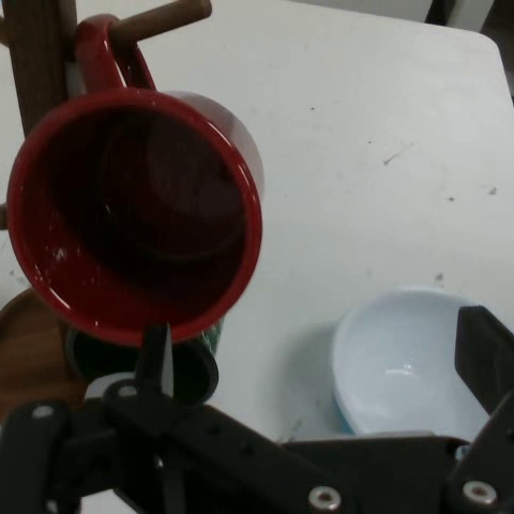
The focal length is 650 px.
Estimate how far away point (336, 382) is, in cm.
41.1
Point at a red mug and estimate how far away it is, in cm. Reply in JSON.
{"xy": [134, 214], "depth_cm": 31.1}
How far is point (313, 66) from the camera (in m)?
0.724
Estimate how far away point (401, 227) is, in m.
0.583
